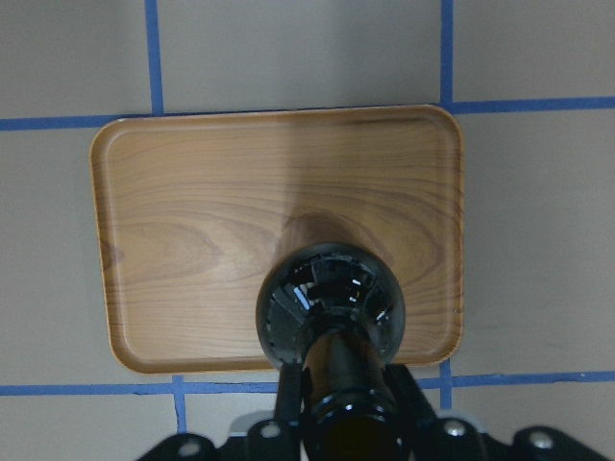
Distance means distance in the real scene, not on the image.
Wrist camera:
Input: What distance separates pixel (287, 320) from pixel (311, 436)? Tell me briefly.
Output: Straight-line distance, pixel (287, 320) to pixel (311, 436): 79 millimeters.
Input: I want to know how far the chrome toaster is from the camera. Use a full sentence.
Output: I can't tell, because I don't see any chrome toaster.
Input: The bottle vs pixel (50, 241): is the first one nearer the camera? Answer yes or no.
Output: Yes
